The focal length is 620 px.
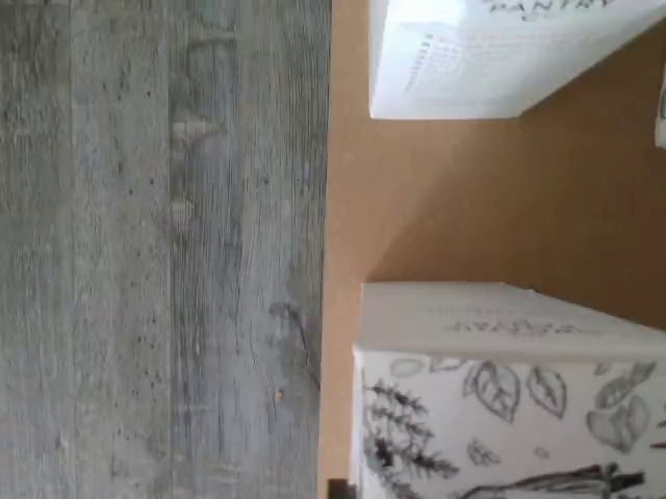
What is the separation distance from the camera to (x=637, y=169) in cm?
27.9

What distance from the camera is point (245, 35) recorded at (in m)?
0.353

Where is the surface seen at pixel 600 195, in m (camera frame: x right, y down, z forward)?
(0.115, -0.029, 0.281)

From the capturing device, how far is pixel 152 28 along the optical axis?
35.3cm

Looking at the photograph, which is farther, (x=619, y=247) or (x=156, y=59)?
(x=156, y=59)

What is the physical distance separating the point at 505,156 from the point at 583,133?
0.035m

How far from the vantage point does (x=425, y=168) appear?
28.6 centimetres

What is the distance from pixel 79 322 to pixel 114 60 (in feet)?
0.491

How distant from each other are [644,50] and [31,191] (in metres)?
0.323

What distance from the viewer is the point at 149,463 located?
1.211 feet

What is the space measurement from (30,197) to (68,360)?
9.6 centimetres

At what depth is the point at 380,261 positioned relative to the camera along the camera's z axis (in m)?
0.290

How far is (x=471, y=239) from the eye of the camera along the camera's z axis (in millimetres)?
286

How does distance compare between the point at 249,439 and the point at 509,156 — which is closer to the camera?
the point at 509,156

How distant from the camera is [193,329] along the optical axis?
1.194 feet

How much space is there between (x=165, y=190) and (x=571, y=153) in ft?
0.713

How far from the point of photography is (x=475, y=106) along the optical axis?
0.811ft

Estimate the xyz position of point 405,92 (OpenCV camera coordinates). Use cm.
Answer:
(2.2, -5.9, 22.1)

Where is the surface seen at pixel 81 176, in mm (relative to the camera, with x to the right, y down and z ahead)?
(-148, -48, 358)

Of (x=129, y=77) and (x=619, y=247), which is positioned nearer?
(x=619, y=247)

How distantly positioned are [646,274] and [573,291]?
32mm
